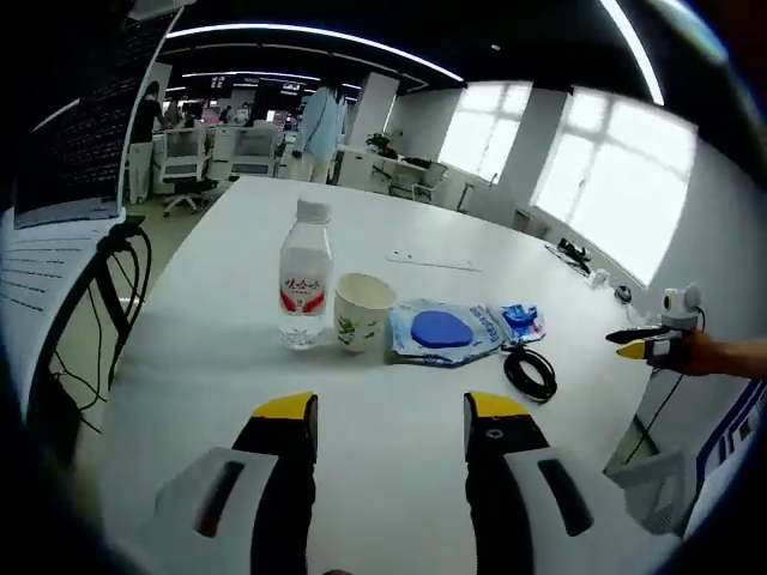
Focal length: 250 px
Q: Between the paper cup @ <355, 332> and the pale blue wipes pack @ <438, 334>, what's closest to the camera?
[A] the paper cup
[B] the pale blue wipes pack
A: [A]
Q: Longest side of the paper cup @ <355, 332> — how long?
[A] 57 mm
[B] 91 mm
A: [B]
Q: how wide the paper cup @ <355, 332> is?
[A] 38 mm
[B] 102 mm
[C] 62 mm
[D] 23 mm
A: [C]
